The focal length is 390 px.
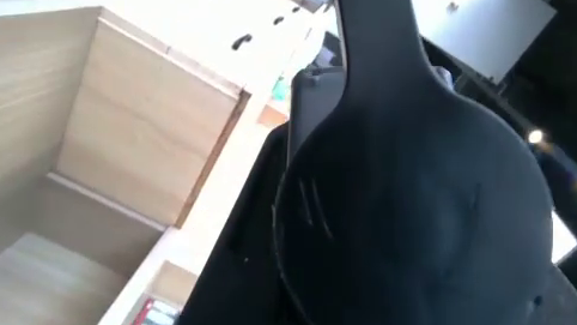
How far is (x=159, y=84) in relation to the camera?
660 millimetres

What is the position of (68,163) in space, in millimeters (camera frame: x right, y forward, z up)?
(-389, 734, -2)

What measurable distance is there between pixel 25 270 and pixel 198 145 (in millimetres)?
365

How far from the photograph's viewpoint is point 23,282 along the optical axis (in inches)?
27.41

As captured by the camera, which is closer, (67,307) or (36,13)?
(36,13)

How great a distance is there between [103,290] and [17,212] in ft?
0.658

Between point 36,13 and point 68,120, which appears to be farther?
point 68,120

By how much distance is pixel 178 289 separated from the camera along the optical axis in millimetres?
816

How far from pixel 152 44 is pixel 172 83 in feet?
0.217

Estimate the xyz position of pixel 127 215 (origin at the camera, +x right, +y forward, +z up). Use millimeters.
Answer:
(-294, 753, -97)

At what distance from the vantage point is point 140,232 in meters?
0.764

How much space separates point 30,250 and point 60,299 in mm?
114

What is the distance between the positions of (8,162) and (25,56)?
0.176 meters

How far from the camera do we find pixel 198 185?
2.360ft

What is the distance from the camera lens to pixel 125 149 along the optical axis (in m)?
0.712

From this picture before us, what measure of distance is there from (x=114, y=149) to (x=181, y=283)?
296 mm

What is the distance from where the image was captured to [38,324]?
65.6 cm

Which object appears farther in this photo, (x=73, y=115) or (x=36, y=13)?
(x=73, y=115)

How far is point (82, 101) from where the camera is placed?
2.248 feet

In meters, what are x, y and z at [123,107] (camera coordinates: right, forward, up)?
(-0.274, 0.682, 0.093)

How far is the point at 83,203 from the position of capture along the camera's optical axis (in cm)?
74.9
